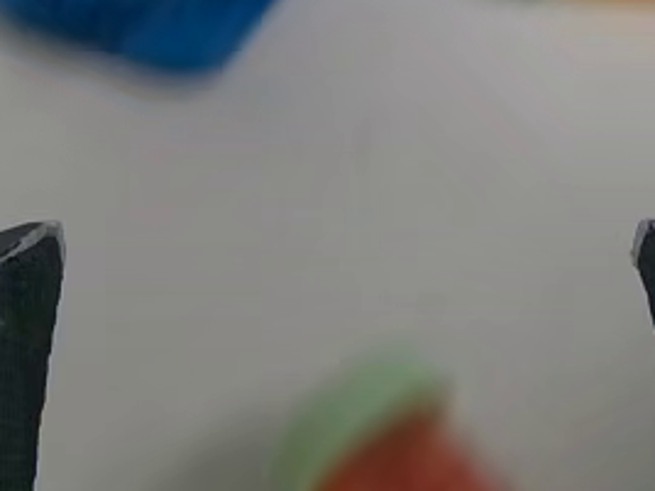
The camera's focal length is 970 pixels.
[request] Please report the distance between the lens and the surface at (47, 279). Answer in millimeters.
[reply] 96mm
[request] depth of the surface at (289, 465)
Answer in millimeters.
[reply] 161mm
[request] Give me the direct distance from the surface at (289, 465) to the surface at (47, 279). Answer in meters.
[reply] 0.076m
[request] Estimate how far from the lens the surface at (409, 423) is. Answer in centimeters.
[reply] 16.2cm
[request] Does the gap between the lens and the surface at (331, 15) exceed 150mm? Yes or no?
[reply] yes
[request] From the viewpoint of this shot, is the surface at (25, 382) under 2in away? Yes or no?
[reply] no
